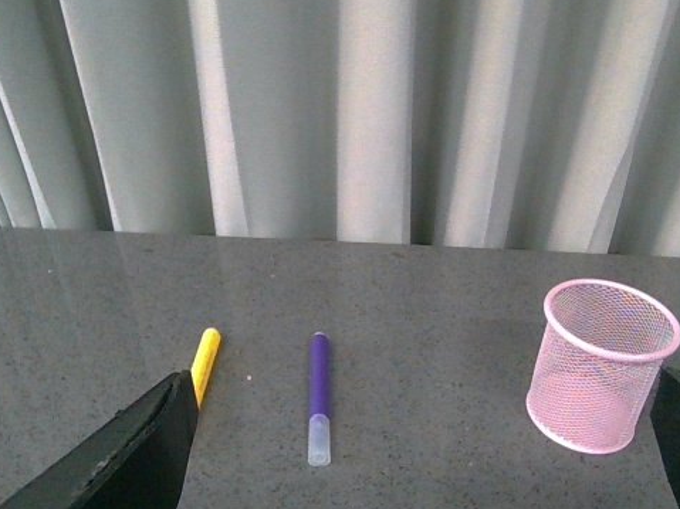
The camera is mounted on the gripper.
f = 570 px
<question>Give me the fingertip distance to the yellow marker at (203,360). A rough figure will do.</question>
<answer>The distance separating the yellow marker at (203,360) from the fingertips is 15 in.</answer>
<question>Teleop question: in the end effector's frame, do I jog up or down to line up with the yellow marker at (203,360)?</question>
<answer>For pointing at the yellow marker at (203,360), the required vertical shift in the gripper frame is down.</answer>
